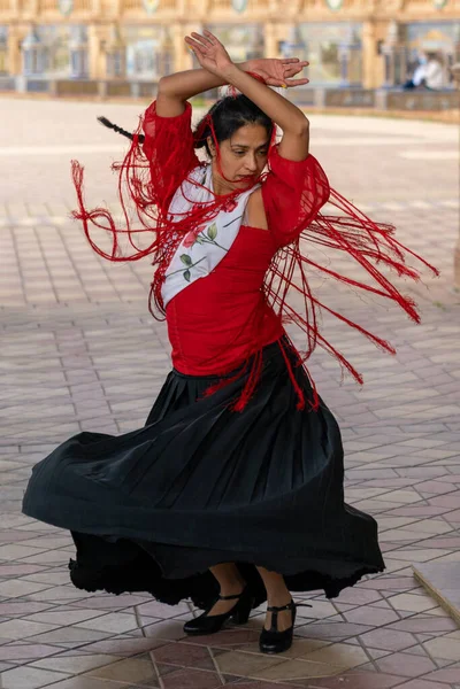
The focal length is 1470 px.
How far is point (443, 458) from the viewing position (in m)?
5.68

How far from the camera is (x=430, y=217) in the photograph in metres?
13.9

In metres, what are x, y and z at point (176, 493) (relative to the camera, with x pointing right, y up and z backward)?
(-0.12, -0.34, -3.38)

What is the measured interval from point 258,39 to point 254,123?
47333 mm

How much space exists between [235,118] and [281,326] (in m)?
0.55

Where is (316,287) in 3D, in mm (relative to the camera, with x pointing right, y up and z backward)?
(592, 388, -9992)

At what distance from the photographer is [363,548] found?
11.5ft

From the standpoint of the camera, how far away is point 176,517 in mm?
3336

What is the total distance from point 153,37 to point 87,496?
5020 centimetres

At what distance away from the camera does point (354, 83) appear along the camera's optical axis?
45.6 m

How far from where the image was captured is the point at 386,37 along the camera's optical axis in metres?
45.1

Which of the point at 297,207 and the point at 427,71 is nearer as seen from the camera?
the point at 297,207

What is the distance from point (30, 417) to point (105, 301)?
3098 mm

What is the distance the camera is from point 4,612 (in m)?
4.01

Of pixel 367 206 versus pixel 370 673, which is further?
pixel 367 206

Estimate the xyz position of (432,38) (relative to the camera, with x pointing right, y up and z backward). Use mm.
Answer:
(6073, 9169, -43875)

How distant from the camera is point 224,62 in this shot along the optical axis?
132 inches

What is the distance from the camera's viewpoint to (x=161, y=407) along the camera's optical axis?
3.67 meters

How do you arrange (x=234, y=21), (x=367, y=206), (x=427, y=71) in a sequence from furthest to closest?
(x=234, y=21) → (x=427, y=71) → (x=367, y=206)

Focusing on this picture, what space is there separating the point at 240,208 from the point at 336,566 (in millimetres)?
873

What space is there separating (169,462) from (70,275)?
7.32 meters

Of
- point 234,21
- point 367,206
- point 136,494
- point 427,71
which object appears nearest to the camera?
point 136,494
